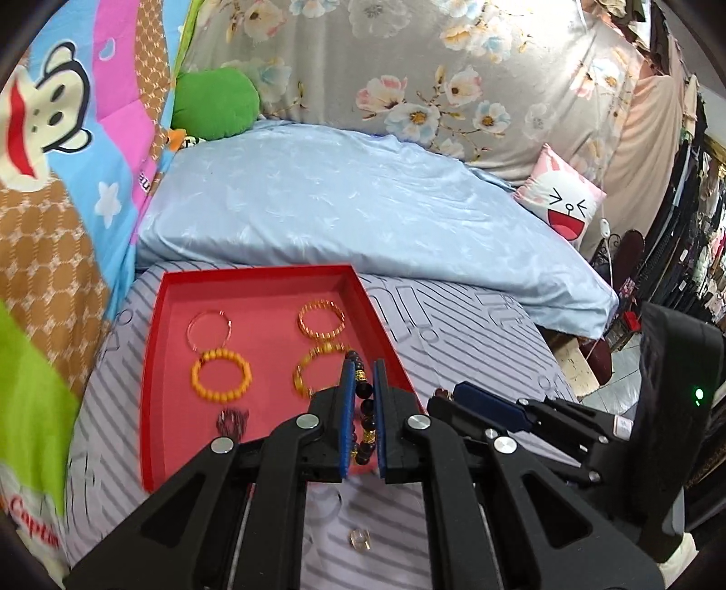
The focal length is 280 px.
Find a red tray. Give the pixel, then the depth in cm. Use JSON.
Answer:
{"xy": [154, 363], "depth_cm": 21.1}

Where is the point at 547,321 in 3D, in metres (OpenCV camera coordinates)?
(0.452, 0.062, 0.573)

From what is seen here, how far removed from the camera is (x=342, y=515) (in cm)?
18.5

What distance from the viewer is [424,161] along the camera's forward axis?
0.958 metres

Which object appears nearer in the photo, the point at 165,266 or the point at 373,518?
the point at 373,518

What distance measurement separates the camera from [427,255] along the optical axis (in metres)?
0.463

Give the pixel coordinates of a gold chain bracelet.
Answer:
(320,319)

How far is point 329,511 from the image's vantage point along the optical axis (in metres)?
0.185

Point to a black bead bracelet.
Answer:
(365, 422)

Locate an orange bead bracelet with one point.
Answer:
[222,376]

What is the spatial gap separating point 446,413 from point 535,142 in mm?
1349

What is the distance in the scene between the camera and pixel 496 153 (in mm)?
1052

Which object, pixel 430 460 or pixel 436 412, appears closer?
pixel 430 460

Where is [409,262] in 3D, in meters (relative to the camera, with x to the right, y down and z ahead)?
(0.074, -0.053, 0.440)

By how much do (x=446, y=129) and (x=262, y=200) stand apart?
925 mm

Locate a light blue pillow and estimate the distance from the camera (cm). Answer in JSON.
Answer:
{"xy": [340, 200], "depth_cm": 52.9}

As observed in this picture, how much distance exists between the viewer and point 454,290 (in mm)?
460

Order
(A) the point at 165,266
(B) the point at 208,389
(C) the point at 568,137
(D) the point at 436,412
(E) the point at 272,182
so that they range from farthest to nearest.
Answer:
(C) the point at 568,137
(E) the point at 272,182
(A) the point at 165,266
(B) the point at 208,389
(D) the point at 436,412

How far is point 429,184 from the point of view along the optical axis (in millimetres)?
774

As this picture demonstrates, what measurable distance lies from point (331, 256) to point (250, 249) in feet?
0.391

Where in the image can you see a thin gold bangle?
(209, 328)

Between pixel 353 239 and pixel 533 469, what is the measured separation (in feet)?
1.352

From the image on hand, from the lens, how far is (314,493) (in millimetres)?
194
